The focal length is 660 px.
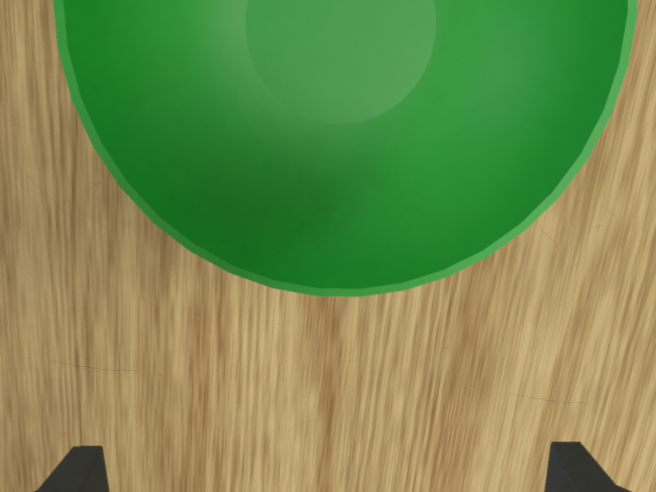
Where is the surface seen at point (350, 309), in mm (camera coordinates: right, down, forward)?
(10, 28, 291)

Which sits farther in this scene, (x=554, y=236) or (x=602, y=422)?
(x=602, y=422)

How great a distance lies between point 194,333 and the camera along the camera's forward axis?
0.293 metres

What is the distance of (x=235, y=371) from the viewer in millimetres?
300

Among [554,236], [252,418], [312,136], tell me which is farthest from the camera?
[252,418]

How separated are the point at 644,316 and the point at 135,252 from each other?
226 mm

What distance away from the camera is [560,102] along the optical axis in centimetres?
22.4

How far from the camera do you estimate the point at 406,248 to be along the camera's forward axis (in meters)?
0.238

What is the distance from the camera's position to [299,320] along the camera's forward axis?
0.292 meters

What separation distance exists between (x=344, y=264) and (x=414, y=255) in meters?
0.025

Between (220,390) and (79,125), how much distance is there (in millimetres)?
132

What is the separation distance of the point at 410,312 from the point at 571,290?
7.2 centimetres

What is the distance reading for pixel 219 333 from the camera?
0.293 metres

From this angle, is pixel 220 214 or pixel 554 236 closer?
pixel 220 214

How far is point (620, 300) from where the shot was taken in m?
0.292

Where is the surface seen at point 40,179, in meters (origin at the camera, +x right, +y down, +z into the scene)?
(-0.118, -0.027, 0.269)

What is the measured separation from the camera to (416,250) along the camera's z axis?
0.775 feet
